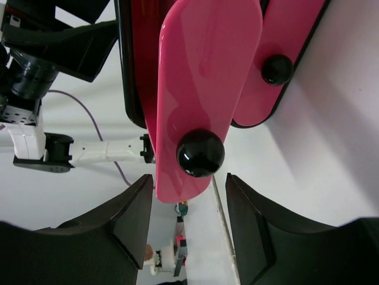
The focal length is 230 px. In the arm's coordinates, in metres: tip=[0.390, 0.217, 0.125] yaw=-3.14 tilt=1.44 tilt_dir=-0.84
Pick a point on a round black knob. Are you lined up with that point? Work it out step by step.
Round black knob: pixel (200, 153)
Spot straight below the gripper: (363, 171)
Error right in the image ≈ 0.024 m (measured in the arm's xy plane; from this camera angle, the point appears left of the landing spot)
Error up in the image ≈ 0.018 m
Image right, in the arm's axes = (cos(yaw), sin(yaw)) = (cos(-3.14), sin(-3.14)) = (-1.000, -0.002)
Image up, in the arm's axes = (-sin(yaw), cos(yaw)) = (0.002, -1.000)
Move = error right · image right + error up · image up = 0.024 · (-1.000, -0.002) + 0.018 · (0.002, -1.000) = (-0.024, -0.018) m
New position = tip + move = (0.390, 0.217) + (-0.024, -0.018) = (0.366, 0.199) m
Length of the move = √((-0.024)² + (-0.018)²) = 0.030 m
Lined up (within 0.02 m)? 0.030 ≥ 0.02, so no
